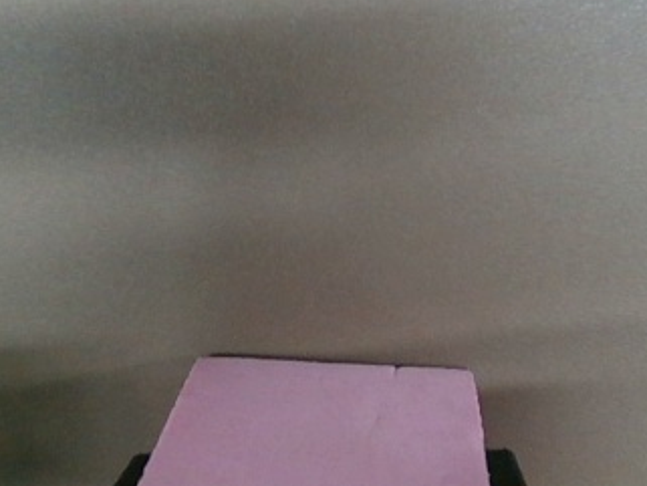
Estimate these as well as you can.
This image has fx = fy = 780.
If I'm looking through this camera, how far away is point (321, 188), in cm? 16.3 cm
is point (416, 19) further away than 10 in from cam No
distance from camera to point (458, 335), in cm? 17.1 cm
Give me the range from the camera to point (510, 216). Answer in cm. 16.1 cm
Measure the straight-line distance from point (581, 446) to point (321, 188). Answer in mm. 84 mm
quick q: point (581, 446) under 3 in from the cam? No
